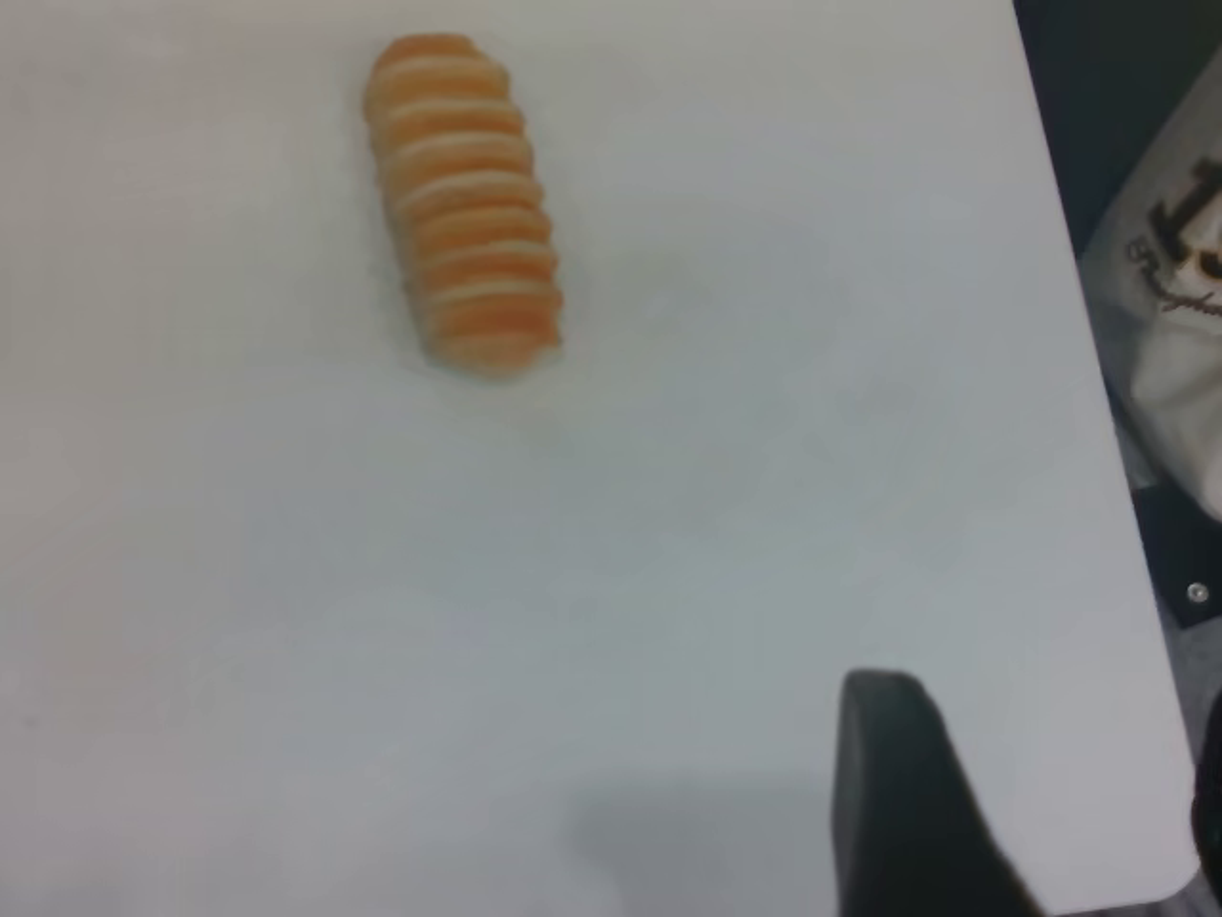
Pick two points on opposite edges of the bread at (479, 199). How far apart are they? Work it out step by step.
Actual span ≈ 6.4 cm
Edge pixels: (387, 224), (541, 184)
Span in pixels = √((541 − 387)² + (224 − 184)²) = 159 px
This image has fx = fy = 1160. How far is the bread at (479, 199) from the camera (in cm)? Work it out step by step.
Distance = focal length × actual span ÷ span in pixels = 1160 × 6.4 ÷ 159 = 46.7 cm
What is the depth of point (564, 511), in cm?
46.5
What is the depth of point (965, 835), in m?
0.09
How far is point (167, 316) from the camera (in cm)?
46.8
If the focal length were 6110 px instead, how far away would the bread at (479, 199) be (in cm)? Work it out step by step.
Distance = focal length × actual span ÷ span in pixels = 6110 × 6.4 ÷ 159 = 245.9 cm
